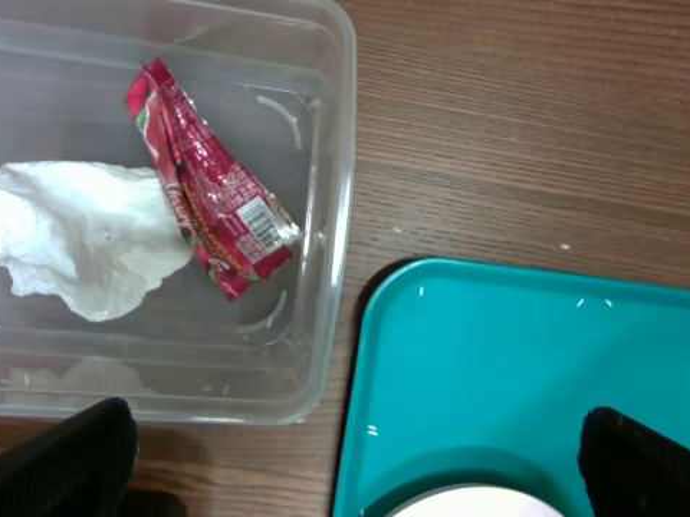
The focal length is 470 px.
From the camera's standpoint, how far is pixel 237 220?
28.2cm

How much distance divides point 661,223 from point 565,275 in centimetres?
9.0

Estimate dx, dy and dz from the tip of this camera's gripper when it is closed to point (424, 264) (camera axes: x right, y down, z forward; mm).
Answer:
(49, -30, 202)

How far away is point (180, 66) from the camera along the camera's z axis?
0.937 feet

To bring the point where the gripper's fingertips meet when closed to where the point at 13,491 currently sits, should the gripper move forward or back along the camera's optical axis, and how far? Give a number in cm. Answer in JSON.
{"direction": "back", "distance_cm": 3.1}

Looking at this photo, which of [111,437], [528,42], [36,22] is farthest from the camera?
[528,42]

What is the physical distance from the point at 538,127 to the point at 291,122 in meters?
0.17

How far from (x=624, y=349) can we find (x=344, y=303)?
20.4cm

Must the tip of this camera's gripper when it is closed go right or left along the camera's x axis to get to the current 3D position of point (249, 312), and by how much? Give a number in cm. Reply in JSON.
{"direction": "left", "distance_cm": 6.3}

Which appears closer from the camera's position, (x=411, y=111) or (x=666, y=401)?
(x=411, y=111)

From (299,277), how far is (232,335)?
0.185 feet

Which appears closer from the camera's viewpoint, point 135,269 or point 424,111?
point 135,269

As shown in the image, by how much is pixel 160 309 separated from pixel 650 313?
336mm

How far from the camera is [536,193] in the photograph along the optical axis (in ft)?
1.04

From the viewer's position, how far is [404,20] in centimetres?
30.3

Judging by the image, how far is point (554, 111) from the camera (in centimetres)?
31.5

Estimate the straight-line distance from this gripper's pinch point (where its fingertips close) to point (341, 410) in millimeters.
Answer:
226

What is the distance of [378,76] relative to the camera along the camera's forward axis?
0.30 metres

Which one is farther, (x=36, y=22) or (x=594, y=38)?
(x=594, y=38)

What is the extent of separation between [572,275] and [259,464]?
0.800ft

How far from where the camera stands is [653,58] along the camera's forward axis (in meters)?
0.32

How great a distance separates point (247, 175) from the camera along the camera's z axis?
11.14 inches

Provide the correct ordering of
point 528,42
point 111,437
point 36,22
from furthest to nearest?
1. point 528,42
2. point 36,22
3. point 111,437

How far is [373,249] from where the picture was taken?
1.011ft

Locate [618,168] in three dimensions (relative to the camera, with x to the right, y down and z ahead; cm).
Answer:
(19.3, -6.3, 32.2)

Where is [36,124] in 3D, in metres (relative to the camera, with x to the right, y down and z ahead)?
(-0.184, -0.080, 0.282)

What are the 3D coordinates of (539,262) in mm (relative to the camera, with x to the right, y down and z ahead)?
(135, 3, 320)
